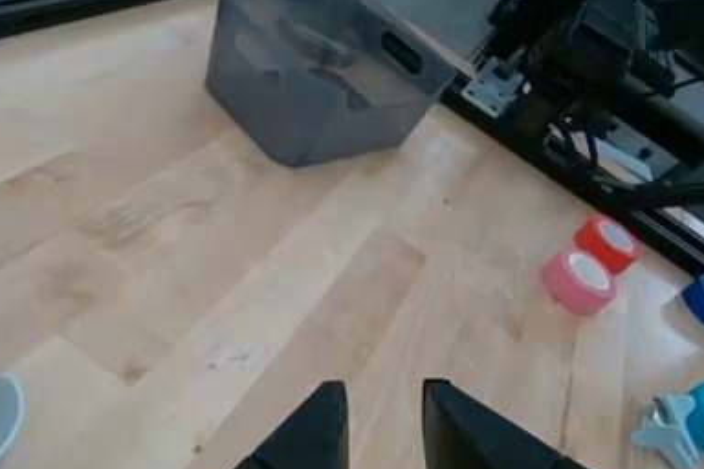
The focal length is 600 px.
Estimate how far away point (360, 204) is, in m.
0.48
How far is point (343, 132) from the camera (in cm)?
47.1
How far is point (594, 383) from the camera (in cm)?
46.0
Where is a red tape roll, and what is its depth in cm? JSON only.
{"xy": [605, 239], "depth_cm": 57.6}
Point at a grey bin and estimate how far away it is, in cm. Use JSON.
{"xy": [316, 105], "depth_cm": 42.7}
